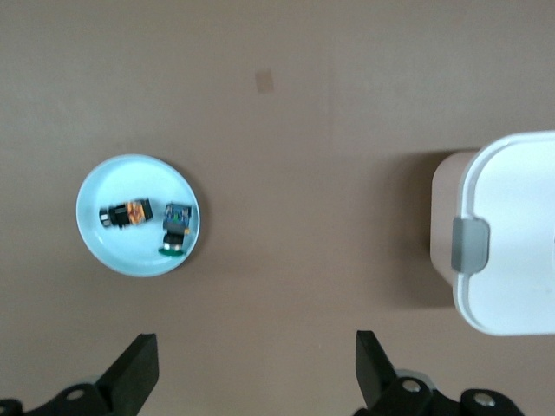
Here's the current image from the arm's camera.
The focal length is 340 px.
Give a pixel on a pale-blue plate, and its distance along the optical axis in mm. Don't guess: give 'absent' if it isn't shown.
Answer:
<113, 251>, 531 millimetres
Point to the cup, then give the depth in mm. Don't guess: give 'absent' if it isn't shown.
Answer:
absent
From where this photo was taken, how far away is point <249, 375>, in mm? Roughly is fine.
Answer:
579 millimetres
